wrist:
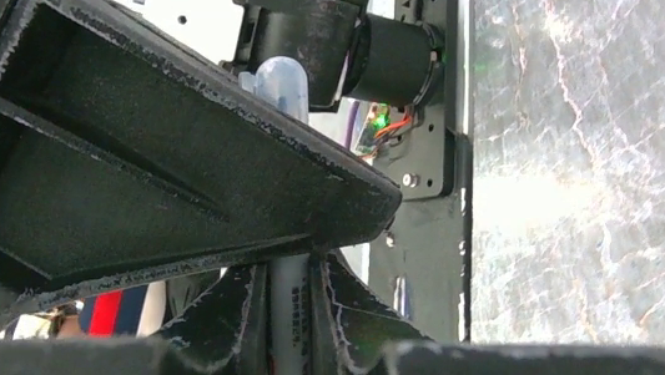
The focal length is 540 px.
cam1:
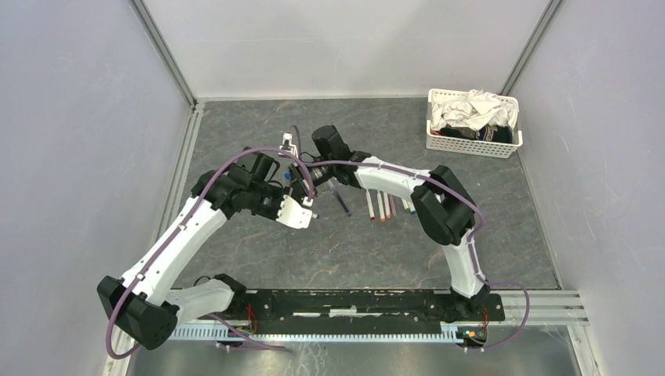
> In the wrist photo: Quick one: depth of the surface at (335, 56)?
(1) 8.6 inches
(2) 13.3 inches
2
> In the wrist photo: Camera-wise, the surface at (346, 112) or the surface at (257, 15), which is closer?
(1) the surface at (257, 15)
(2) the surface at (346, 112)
1
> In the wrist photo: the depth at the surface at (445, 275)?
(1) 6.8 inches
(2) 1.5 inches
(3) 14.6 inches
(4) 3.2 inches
3
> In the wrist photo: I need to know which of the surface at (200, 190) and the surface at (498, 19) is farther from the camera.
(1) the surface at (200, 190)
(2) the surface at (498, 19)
2
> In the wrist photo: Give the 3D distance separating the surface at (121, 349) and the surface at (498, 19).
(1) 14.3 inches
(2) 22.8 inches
1
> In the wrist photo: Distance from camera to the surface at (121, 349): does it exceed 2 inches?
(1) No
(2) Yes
1
